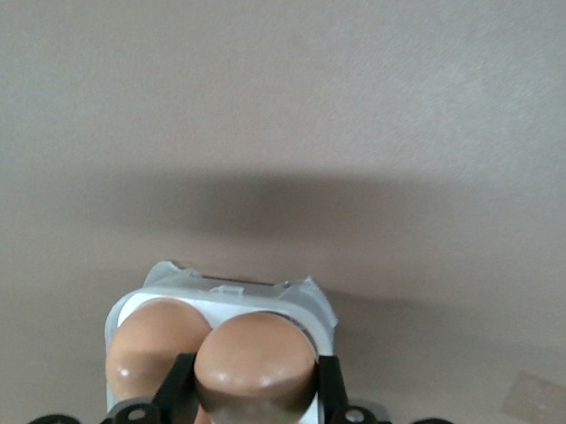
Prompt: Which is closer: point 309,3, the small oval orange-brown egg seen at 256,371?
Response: The small oval orange-brown egg seen at 256,371

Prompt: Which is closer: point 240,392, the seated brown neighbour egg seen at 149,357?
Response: Point 240,392

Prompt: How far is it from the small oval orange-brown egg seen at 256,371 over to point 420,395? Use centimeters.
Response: Approximately 11 cm

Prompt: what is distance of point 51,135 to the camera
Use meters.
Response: Approximately 0.22 m

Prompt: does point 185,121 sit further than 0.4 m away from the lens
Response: No

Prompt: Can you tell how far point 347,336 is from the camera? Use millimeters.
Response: Approximately 208 mm

